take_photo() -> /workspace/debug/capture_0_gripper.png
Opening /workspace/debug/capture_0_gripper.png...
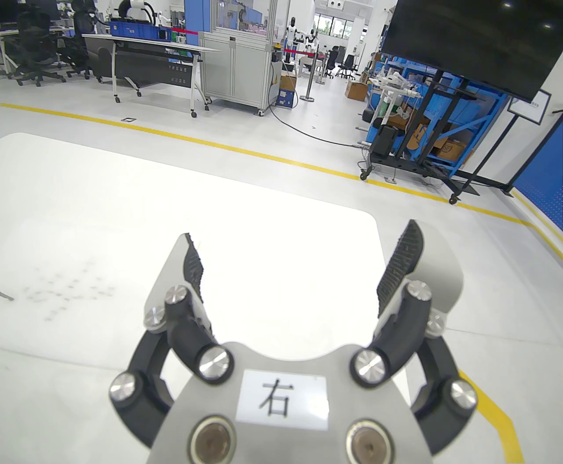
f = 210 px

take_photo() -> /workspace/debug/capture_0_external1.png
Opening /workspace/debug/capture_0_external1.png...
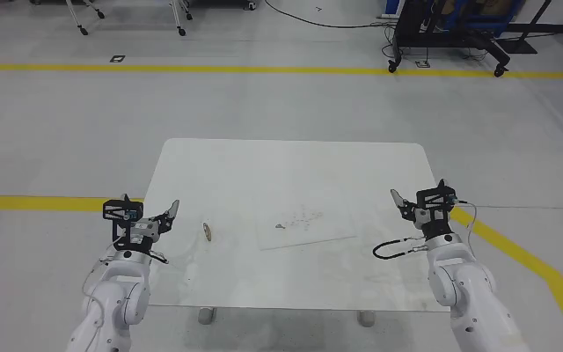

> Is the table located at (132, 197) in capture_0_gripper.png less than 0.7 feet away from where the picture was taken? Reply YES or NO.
NO
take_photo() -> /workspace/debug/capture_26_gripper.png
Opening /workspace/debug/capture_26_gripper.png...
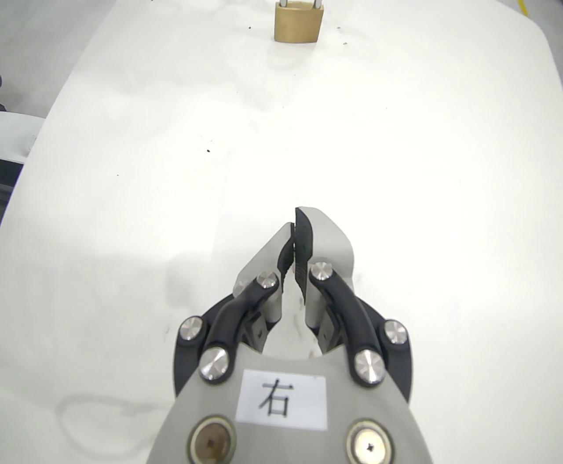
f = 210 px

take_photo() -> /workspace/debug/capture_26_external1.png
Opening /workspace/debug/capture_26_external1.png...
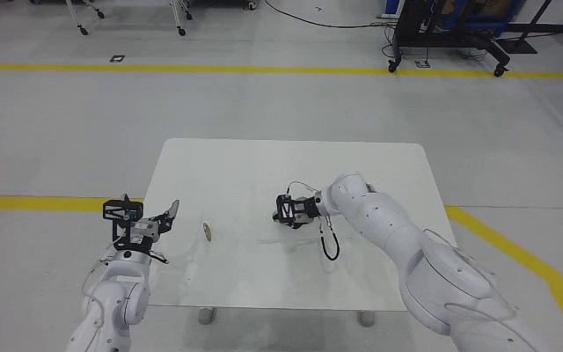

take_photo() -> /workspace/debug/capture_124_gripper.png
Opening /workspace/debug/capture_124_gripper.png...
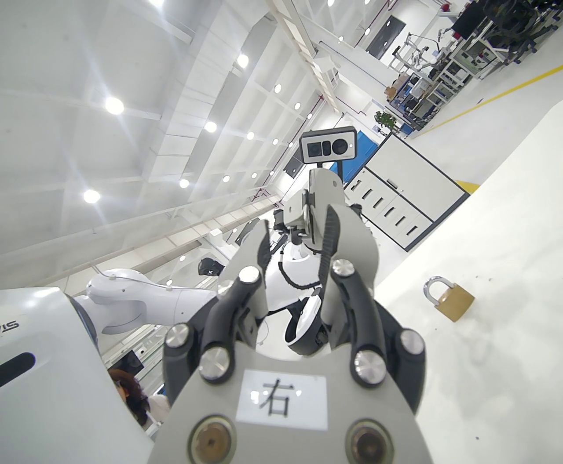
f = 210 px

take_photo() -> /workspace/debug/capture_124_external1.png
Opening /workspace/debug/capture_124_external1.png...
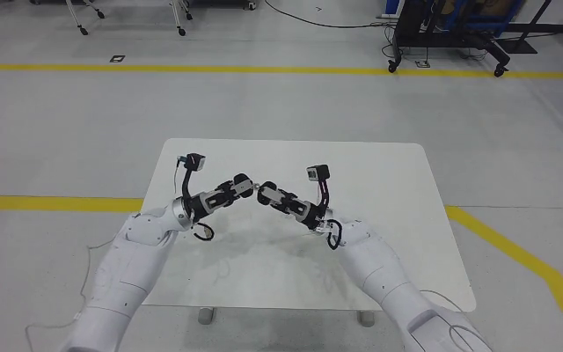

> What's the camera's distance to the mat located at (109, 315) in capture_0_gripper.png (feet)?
0.8 feet
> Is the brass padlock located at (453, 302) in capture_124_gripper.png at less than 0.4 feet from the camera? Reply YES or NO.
NO
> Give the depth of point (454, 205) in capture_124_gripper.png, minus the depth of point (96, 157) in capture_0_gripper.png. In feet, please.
3.9 feet
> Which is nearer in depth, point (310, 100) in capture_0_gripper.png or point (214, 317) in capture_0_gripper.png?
Point (214, 317) in capture_0_gripper.png
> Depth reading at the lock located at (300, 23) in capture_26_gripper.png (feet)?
0.6 feet
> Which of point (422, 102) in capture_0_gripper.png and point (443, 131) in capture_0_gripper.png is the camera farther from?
Point (443, 131) in capture_0_gripper.png
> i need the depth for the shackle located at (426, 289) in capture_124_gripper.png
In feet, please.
0.9 feet
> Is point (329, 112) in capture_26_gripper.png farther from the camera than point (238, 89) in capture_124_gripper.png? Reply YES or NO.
NO
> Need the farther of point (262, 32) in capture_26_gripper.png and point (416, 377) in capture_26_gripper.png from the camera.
Point (262, 32) in capture_26_gripper.png
